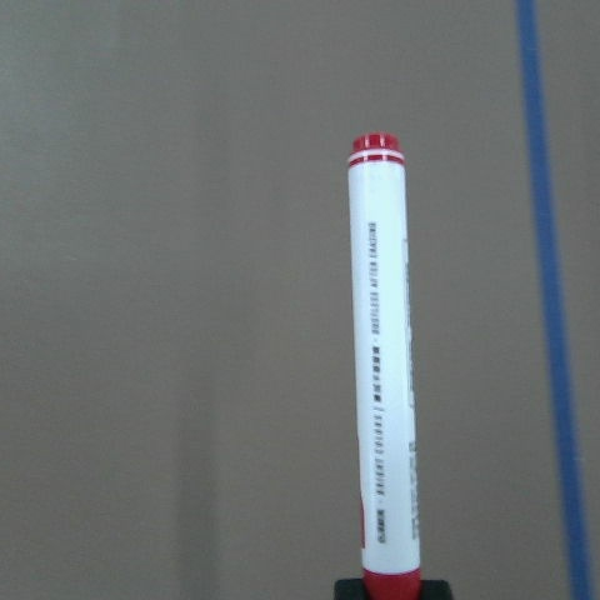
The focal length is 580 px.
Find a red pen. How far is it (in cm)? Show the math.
Location: (384, 363)
Endpoints: (356, 367), (412, 365)
Size in the image = √((412 − 356)² + (367 − 365)²) = 56 px
Actual size ≈ 1.4 cm
Distance from the camera = focal length × actual size ÷ size in the image = 580 × 1.4 ÷ 56 = 14.5 cm
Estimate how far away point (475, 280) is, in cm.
30.0
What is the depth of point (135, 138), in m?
0.328
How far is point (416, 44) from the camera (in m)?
0.325
